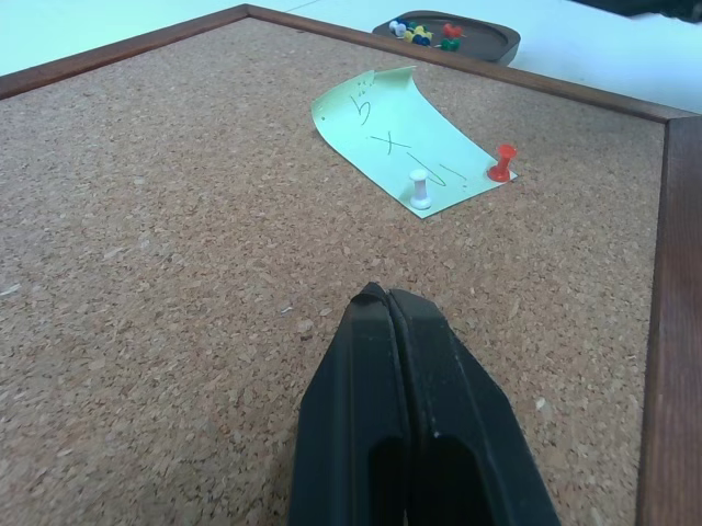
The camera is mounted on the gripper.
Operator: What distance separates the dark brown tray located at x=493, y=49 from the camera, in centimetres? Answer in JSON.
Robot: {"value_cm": 28.2}
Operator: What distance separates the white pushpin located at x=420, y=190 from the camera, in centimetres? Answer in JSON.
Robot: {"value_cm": 15.0}
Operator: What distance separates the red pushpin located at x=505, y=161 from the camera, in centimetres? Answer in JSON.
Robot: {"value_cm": 15.9}
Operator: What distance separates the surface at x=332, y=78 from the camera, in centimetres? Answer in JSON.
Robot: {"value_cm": 22.5}
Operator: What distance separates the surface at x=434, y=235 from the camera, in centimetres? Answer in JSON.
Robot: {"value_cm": 13.7}
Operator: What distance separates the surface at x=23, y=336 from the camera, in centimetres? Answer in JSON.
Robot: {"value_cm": 10.2}
